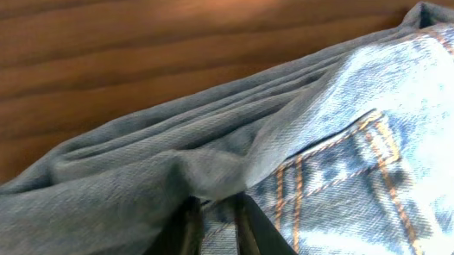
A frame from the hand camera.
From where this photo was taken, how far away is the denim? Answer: 10cm
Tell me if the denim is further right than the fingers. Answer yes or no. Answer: yes
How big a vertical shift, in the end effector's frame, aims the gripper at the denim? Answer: 2cm up
